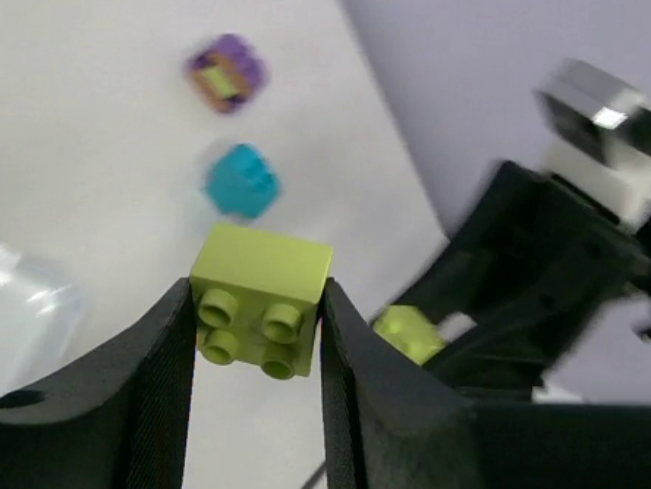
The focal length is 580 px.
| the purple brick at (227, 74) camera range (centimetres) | 53.6 |
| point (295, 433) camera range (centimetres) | 53.8 |
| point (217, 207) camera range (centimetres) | 52.1 |
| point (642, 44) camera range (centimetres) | 63.7 |
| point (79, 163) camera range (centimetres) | 42.9 |
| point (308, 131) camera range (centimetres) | 63.3 |
